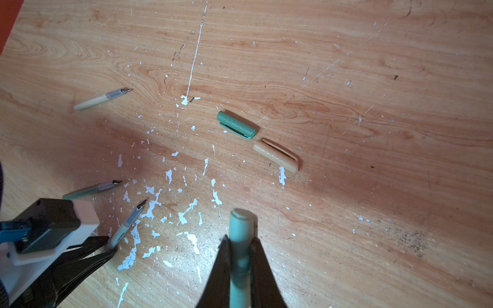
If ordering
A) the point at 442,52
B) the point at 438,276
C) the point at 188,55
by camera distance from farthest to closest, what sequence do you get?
the point at 188,55, the point at 442,52, the point at 438,276

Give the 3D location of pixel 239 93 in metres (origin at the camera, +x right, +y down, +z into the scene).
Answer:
(-0.002, -0.075, 0.243)

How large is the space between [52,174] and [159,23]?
1.064 ft

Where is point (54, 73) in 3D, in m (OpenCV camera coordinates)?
(-0.392, -0.149, 0.362)

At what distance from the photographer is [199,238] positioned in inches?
8.88

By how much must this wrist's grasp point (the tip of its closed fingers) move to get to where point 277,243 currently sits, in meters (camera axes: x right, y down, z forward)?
(0.041, 0.050, 0.105)

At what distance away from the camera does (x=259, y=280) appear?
0.216ft

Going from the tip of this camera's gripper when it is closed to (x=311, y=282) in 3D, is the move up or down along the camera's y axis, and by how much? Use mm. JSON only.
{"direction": "down", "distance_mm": 82}

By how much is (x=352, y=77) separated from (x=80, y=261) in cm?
40.3

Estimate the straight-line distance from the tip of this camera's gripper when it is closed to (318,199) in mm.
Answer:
134

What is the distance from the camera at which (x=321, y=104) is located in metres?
0.212

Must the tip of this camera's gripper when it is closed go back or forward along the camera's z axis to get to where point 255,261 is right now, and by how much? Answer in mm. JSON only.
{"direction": "back", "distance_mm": 20}

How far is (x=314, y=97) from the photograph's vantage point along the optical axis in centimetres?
21.5

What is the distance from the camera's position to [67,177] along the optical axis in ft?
1.003

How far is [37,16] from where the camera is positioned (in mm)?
416

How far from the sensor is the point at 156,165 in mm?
260

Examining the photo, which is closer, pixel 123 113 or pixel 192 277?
pixel 192 277

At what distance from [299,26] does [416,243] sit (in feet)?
0.877

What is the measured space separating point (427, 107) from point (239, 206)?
0.230 m

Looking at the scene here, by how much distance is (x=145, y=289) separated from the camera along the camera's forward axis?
234 mm

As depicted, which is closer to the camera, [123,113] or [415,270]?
[415,270]

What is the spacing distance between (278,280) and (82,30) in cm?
55.4

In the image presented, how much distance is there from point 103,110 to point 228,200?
0.275 m

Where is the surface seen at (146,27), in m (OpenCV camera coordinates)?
(-0.172, -0.207, 0.312)

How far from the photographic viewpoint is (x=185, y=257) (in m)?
0.226

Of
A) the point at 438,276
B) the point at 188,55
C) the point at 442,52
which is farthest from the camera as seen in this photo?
the point at 188,55
